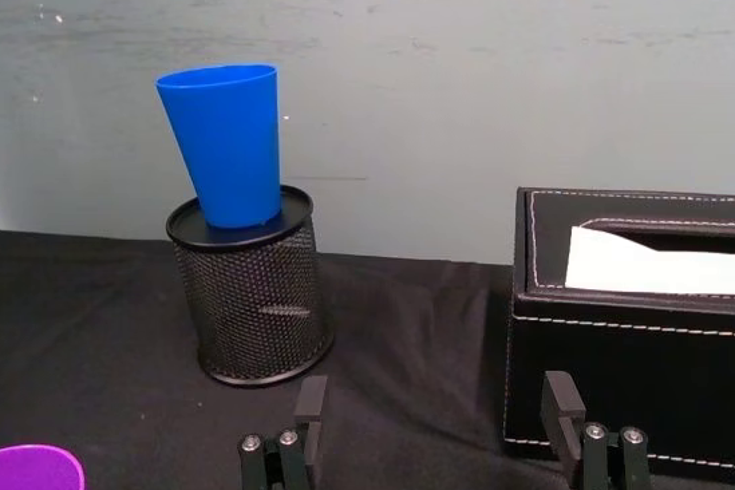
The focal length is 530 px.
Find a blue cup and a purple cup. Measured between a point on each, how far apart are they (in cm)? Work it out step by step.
Blue cup: at (220, 107), depth ~ 25.6 cm
Purple cup: at (27, 489), depth ~ 18.1 cm
Offset in the image plane ~ 15.4 cm
Depth offset = 25.6 - 18.1 = 7.5 cm
Distance = sqrt(offset in the image plane**2 + depth offset**2) = sqrt(15.4**2 + 7.5**2) = 17.1 cm
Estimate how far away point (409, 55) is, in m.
0.66
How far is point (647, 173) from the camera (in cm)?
66.9
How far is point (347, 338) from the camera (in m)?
0.35
